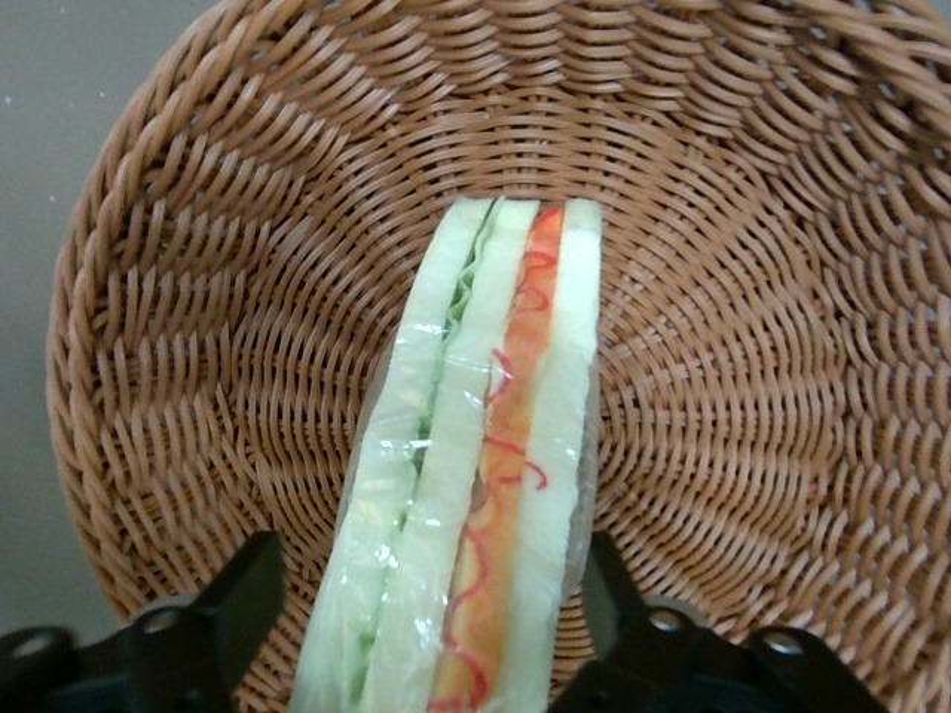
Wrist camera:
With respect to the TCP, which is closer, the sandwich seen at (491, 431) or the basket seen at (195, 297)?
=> sandwich
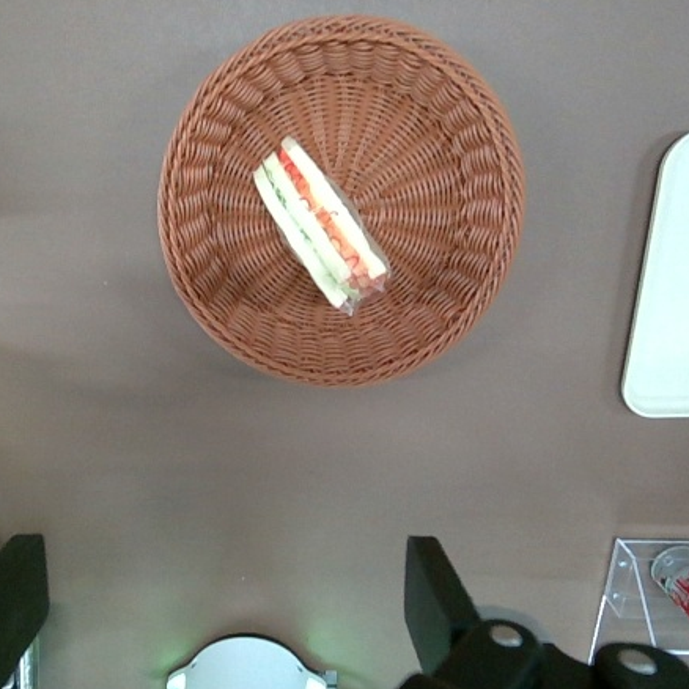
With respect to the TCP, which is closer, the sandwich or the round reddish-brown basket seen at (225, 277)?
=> sandwich
